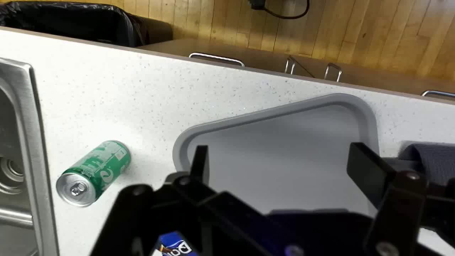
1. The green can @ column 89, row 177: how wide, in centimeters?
About 5.5 cm.
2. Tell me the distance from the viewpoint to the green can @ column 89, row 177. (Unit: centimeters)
About 33.7 cm.
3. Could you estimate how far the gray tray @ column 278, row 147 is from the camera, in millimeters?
About 403 mm.
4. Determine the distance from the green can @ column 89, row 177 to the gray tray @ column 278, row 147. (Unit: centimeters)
About 26.9 cm.
